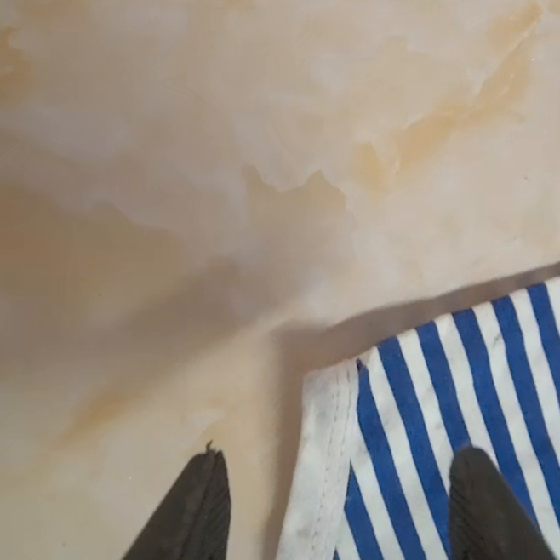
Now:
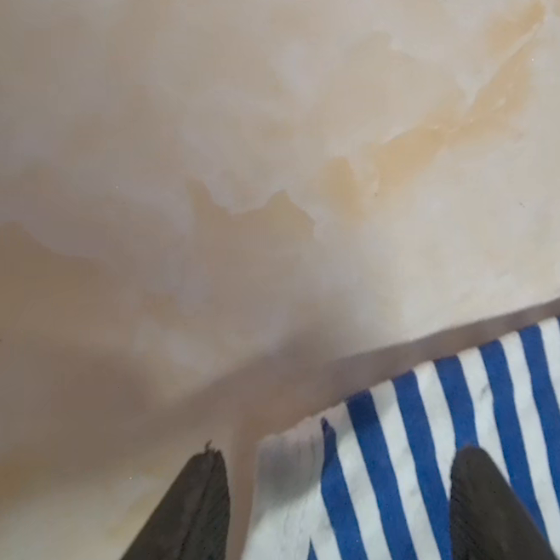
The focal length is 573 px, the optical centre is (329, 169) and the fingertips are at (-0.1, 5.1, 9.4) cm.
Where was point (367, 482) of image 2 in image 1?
[397, 415]
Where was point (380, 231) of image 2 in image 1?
[402, 204]
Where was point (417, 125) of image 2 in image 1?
[431, 113]
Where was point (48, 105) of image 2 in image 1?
[131, 108]
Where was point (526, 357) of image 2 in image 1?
[534, 311]
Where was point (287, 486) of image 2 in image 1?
[328, 414]
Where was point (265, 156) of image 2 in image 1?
[304, 143]
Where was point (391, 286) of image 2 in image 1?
[414, 250]
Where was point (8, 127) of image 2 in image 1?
[101, 126]
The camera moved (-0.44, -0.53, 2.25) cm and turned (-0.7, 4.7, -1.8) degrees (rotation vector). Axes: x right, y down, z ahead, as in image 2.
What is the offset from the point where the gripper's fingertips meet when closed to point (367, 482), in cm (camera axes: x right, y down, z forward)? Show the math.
Match in image 1: (397, 415)
Lens distortion: small
Corrected for the turn = (397, 415) rotated by (0.7, -4.7, 1.8) degrees = (342, 407)
Parallax in y = 407 − 482 = -75 px
Pixels from centre = 407 − 169 = 238 px
Depth = (focal length × move down − pixels from centre × move ahead) ÷ parallax = (573 × (-0.53) − 238 × 2.25) ÷ (-75) = (-303.69 − 535.5) ÷ (-75) = -839.19 ÷ (-75) = 11.2 cm
Right of the camera ≈ 0.7 cm
Down from the camera ≈ 5.8 cm
From the fingertips = (right, down, depth) − fingertips = (0.7, 5.8, 11.2) − (-0.1, 5.1, 9.4) = (0.8, 0.7, 1.8) cm
Is that point where the fingertips would close? maybe
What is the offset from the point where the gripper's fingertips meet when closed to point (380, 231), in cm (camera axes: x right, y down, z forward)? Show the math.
Match in image 1: (402, 204)
Lens distortion: small
Corrected for the turn = (402, 204) rotated by (0.7, -4.7, 1.8) degrees = (354, 198)
Parallax in y = 198 − 231 = -33 px
Pixels from centre = 198 − 169 = 29 px
Depth = (focal length × move down − pixels from centre × move ahead) ÷ parallax = (573 × (-0.53) − 29 × 2.25) ÷ (-33) = (-303.69 − 65.25) ÷ (-33) = -368.94 ÷ (-33) = 11.2 cm
Right of the camera = (x − centre x) × depth ÷ focal length = (380 − 329) × 11.2 ÷ 573 = 1.0 cm
Down from the camera = (y − centre y) × depth ÷ focal length = (231 − 169) × 11.2 ÷ 573 = 1.2 cm
From the fingertips = (right, down, depth) − fingertips = (1.0, 1.2, 11.2) − (-0.1, 5.1, 9.4) = (1.1, -3.9, 1.8) cm
Is that point where the fingertips would close? no
